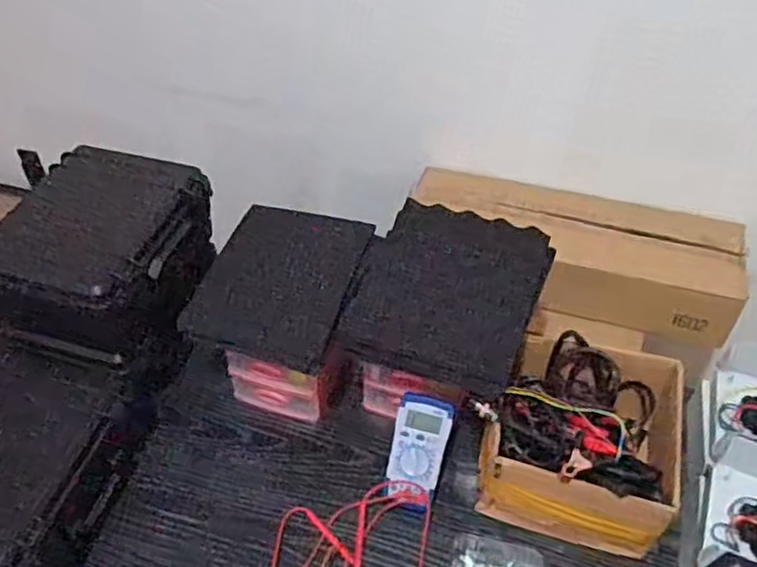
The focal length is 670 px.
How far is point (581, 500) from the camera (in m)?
0.75
